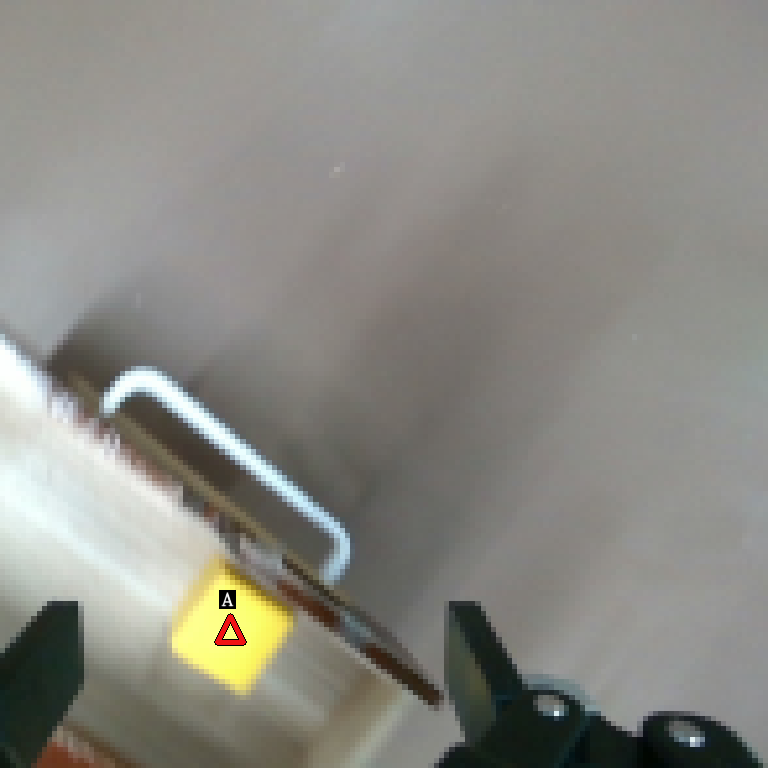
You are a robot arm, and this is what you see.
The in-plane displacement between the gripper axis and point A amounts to 2.9 cm to the left and 8.1 cm down.
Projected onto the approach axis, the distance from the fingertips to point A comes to 16.3 cm.
